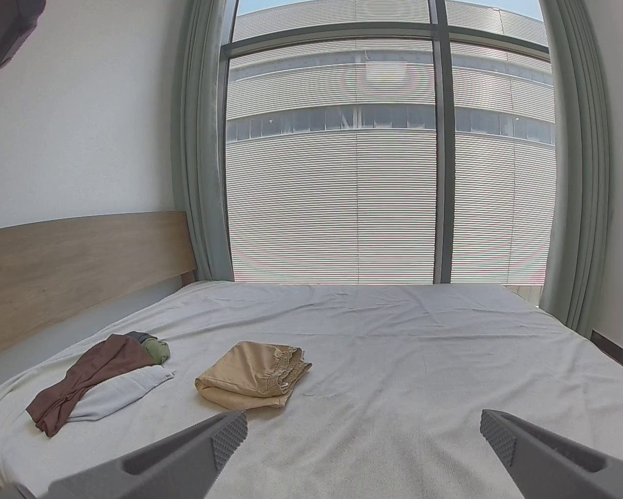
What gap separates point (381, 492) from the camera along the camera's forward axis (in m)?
0.26

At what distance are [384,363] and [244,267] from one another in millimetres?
1301

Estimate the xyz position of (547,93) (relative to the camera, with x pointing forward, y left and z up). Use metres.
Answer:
(1.070, -1.438, 1.097)

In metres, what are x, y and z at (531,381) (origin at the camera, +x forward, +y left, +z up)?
(0.405, -0.520, -0.308)

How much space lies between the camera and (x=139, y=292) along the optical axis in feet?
4.09

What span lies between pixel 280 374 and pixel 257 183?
135.1 centimetres

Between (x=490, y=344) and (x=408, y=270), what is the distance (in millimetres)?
892

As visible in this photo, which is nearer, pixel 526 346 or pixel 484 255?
pixel 526 346

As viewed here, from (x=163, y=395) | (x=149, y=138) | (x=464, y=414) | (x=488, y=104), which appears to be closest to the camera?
(x=464, y=414)

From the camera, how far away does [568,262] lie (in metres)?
1.03

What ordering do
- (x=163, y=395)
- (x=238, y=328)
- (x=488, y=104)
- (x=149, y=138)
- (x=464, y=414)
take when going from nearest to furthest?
(x=464, y=414)
(x=163, y=395)
(x=238, y=328)
(x=488, y=104)
(x=149, y=138)

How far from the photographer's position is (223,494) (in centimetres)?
28.2

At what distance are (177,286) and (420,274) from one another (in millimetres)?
1540

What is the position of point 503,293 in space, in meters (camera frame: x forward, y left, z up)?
(1.059, -0.986, -0.209)

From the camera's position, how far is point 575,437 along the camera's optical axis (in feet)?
0.71

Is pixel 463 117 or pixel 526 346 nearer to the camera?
pixel 526 346

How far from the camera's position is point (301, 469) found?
32.4cm

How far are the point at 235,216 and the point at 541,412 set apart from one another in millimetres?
1787

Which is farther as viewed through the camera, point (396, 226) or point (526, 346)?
point (396, 226)

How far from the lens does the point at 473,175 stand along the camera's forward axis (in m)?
1.27

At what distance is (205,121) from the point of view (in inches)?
59.18

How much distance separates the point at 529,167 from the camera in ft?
3.77

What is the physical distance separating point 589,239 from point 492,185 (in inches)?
27.58
